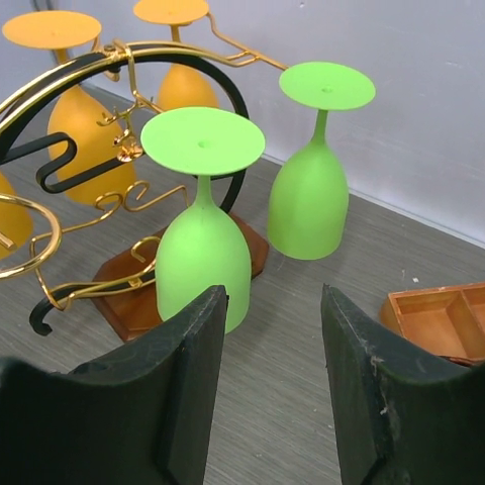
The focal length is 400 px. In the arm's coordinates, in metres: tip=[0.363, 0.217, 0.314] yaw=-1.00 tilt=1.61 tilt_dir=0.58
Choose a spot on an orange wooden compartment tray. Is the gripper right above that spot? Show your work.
Orange wooden compartment tray: at (478, 320)
Where the gripper would land: (254, 477)
Gap right in the image ~ 0.240 m
Gap up in the image ~ 0.146 m
Image right, in the arm's axes = (cos(yaw), sin(yaw)) = (cos(-1.00), sin(-1.00)) = (0.540, -0.841)
Image up, in the arm's axes = (-sin(yaw), cos(yaw)) = (0.841, 0.540)
Move = gap right * image right + gap up * image up = 0.240 * (0.540, -0.841) + 0.146 * (0.841, 0.540) = (0.252, -0.123) m
Target = tip + move = (0.363, 0.217) + (0.252, -0.123) = (0.615, 0.094) m
Length of the move = sqrt(0.252**2 + (-0.123)**2) = 0.280 m
Lined up (within 0.02 m)? 0.280 >= 0.02, so no
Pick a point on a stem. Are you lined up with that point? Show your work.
Stem: at (320, 121)
Where the gripper would land: (254, 477)
Gap right in the image ~ 0.040 m
Gap up in the image ~ 0.210 m
Image right, in the arm's axes = (cos(yaw), sin(yaw)) = (cos(-1.00), sin(-1.00)) = (0.540, -0.841)
Image up, in the arm's axes = (-sin(yaw), cos(yaw)) = (0.841, 0.540)
Move = gap right * image right + gap up * image up = 0.040 * (0.540, -0.841) + 0.210 * (0.841, 0.540) = (0.198, 0.080) m
Target = tip + move = (0.363, 0.217) + (0.198, 0.080) = (0.561, 0.297) m
Length of the move = sqrt(0.198**2 + 0.080**2) = 0.214 m
Lined up (within 0.02 m)? 0.214 >= 0.02, so no
